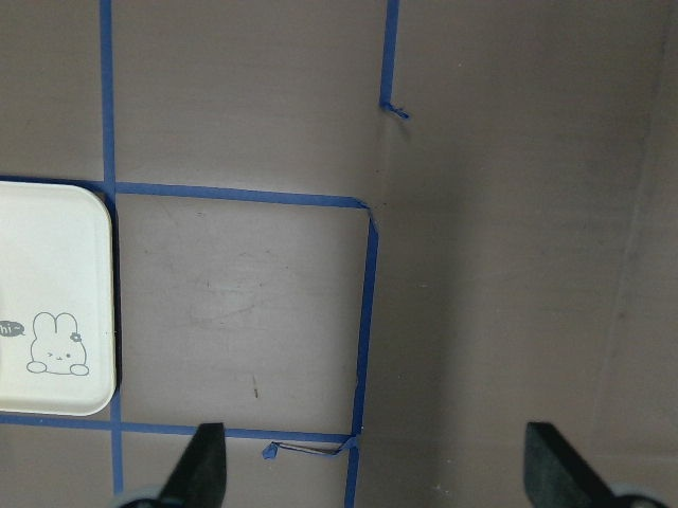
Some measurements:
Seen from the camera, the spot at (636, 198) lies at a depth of forty-five centimetres.
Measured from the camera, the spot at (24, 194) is forty-four centimetres away.
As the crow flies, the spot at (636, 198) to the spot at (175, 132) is forty-two centimetres.
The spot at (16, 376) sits forty-eight centimetres from the camera.
